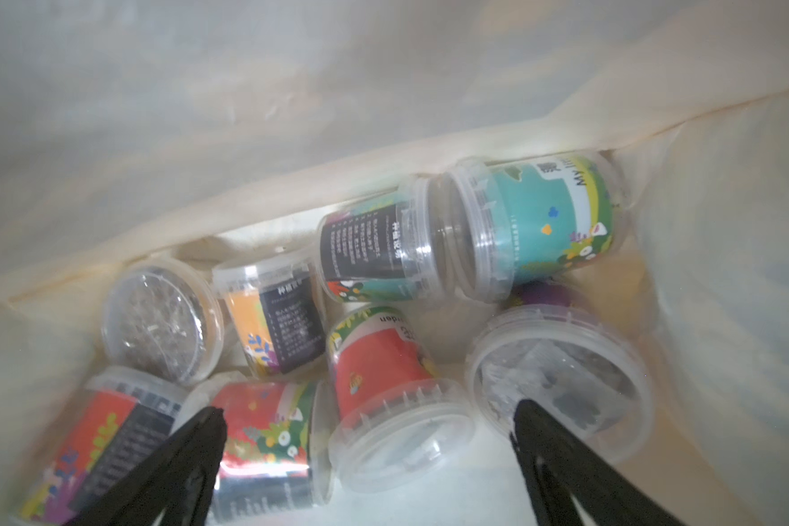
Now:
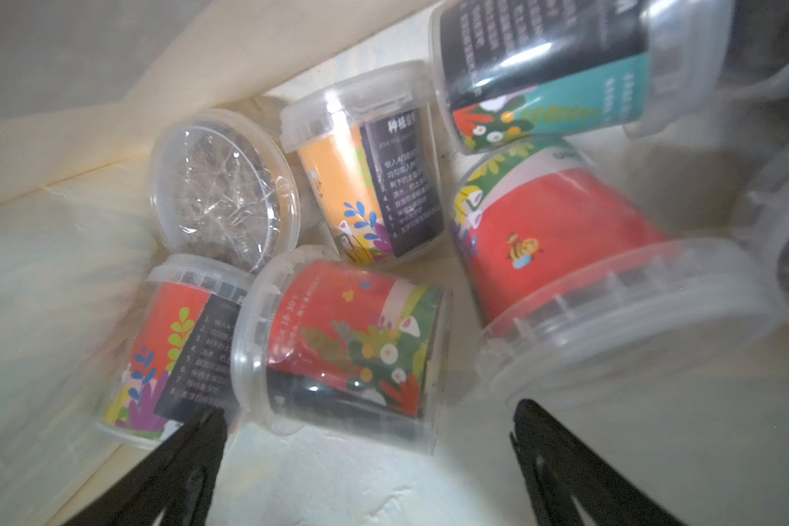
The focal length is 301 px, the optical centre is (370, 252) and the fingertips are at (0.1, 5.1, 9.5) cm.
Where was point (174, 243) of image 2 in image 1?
[115, 353]
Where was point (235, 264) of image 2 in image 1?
[164, 376]
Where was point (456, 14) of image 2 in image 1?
[329, 230]
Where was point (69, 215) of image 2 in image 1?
[24, 330]
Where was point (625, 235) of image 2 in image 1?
[403, 374]
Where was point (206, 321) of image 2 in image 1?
[128, 426]
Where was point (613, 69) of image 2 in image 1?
[399, 281]
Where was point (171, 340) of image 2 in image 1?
[95, 442]
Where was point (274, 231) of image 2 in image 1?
[201, 350]
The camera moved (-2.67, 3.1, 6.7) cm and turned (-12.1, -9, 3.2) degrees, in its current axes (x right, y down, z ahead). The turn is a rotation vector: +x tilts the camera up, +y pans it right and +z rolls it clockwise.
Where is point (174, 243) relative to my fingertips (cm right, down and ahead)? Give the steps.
Same point in image 1: (115, 353)
Lens distortion: small, but non-square pixels can throw off triangulation
Depth ≈ 14.6 cm
Right of the camera = (x - centre x) · depth / focal length = (174 - 370) · 14.6 / 301 = -9.5 cm
Down from the camera = (y - centre y) · depth / focal length = (243 - 252) · 14.6 / 301 = -0.4 cm
Offset = (right, down, depth) - fingertips = (-9.5, -0.4, 14.6) - (0.1, 5.1, 9.5) = (-9.6, -5.5, 5.1) cm
If I closed now, would that point be between the fingertips? no
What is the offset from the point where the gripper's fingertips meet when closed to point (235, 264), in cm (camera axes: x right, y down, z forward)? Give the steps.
Same point in image 1: (164, 376)
Lens distortion: small, but non-square pixels can throw off triangulation
Depth ≈ 14.1 cm
Right of the camera = (x - centre x) · depth / focal length = (235 - 370) · 14.1 / 301 = -6.3 cm
Down from the camera = (y - centre y) · depth / focal length = (264 - 252) · 14.1 / 301 = 0.6 cm
Offset = (right, down, depth) - fingertips = (-6.3, 0.6, 14.1) - (0.1, 5.1, 9.5) = (-6.4, -4.5, 4.6) cm
If I closed now, would that point be between the fingertips? no
